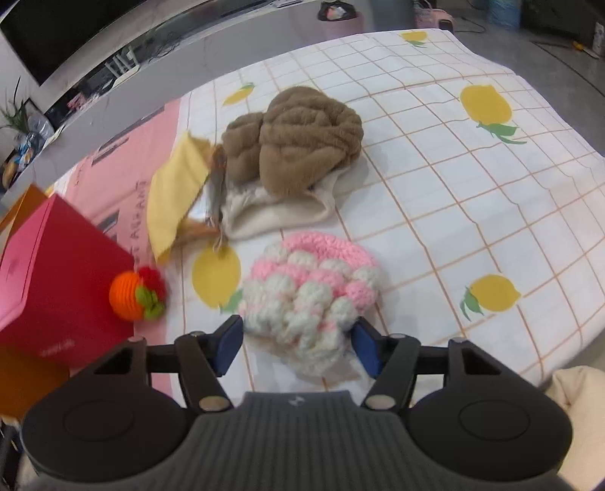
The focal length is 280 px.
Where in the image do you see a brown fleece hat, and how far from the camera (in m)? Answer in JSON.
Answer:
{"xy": [303, 140], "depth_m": 0.200}

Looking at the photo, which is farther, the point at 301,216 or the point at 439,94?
the point at 439,94

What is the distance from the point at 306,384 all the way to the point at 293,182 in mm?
138

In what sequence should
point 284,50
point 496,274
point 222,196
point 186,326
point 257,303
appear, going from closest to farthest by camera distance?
point 257,303 → point 496,274 → point 186,326 → point 222,196 → point 284,50

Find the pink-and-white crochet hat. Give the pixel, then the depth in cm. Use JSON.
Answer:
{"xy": [310, 298], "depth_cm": 12.5}

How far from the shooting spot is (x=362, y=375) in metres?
0.16

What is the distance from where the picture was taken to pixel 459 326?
158 millimetres

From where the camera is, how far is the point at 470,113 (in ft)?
0.79

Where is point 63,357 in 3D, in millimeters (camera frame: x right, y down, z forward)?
(-217, 96, 184)

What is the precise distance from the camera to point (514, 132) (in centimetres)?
21.7

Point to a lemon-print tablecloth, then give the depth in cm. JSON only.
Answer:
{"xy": [473, 196], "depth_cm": 19.8}

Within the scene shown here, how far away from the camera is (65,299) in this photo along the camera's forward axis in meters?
0.15

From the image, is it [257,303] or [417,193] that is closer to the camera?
[257,303]

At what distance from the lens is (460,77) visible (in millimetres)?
277

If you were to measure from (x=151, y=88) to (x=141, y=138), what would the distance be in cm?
128.0

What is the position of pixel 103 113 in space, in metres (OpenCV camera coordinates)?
(-1.169, -0.847, 1.259)

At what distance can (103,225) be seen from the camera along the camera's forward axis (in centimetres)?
31.0

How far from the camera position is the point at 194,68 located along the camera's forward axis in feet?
4.09

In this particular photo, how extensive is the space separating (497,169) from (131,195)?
41.3 cm

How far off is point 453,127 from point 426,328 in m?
0.21
